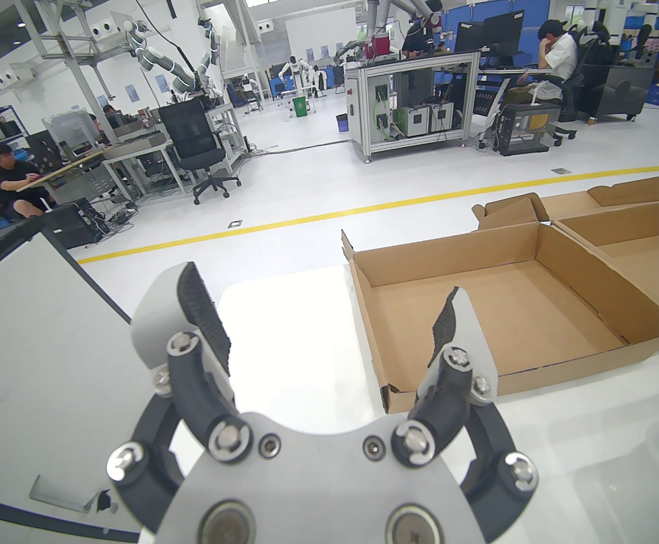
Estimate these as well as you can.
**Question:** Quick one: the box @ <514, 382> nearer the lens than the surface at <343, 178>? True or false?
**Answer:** true

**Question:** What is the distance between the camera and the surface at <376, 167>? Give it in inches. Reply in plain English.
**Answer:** The z-distance from the camera to the surface at <376, 167> is 106.2 in.

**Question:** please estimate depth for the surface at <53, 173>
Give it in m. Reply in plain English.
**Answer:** The camera sees the surface at <53, 173> at a depth of 2.385 m.

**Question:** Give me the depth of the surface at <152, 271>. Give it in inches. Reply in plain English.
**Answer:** Along the camera's viewing axis, the surface at <152, 271> is 77.1 in out.

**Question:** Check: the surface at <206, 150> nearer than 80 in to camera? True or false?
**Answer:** false

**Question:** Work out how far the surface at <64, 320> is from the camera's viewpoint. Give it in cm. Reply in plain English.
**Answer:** From the lens, the surface at <64, 320> is about 38.5 cm away.

